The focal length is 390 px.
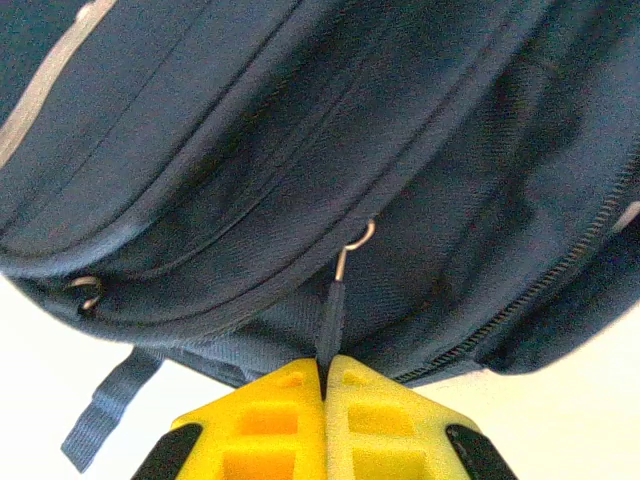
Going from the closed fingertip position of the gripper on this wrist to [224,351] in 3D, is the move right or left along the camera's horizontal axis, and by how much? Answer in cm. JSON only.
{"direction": "left", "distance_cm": 3.3}

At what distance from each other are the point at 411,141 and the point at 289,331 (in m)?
0.069

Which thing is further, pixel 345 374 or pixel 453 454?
pixel 345 374

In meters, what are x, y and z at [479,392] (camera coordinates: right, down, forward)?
(0.079, 0.074, 0.190)

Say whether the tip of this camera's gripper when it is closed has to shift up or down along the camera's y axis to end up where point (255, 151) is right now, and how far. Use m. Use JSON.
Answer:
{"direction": "up", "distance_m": 0.058}

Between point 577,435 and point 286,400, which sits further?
point 577,435

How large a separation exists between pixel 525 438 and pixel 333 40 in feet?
0.630

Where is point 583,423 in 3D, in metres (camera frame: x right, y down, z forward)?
(0.121, 0.083, 0.177)

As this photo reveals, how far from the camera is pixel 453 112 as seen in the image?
98 millimetres

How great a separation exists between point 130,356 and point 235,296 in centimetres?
18.3

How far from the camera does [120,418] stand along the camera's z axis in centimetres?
25.1

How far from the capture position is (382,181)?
3.87 inches

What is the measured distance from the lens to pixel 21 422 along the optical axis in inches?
11.02

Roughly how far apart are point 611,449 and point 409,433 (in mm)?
170

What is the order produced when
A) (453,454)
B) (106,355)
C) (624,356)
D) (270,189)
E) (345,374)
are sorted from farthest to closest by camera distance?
(106,355) → (624,356) → (270,189) → (345,374) → (453,454)

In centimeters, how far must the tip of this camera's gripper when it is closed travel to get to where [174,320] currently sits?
4.2

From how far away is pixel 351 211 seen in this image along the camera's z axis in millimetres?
99

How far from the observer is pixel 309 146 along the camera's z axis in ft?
0.346

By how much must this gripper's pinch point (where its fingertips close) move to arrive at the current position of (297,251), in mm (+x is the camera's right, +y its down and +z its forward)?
(-7, -31, 7)

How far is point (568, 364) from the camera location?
0.586 ft

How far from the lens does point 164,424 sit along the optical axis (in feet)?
0.799

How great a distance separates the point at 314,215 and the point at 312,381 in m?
0.041

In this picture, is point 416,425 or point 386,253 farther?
point 386,253

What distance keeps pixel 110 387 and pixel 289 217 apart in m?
0.219

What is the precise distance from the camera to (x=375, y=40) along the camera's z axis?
0.102 metres

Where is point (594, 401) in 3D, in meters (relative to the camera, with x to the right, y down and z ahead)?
(0.125, 0.073, 0.176)

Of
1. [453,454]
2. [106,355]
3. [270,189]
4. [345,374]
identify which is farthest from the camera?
[106,355]
